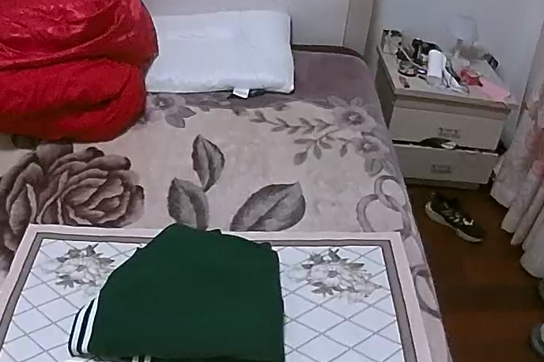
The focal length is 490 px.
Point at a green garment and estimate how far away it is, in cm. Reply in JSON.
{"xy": [197, 299], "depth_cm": 80.8}
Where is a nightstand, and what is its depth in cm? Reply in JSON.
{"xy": [417, 110], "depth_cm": 159.2}
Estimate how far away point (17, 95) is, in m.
1.03
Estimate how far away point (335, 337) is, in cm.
84.6
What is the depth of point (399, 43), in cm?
168.1
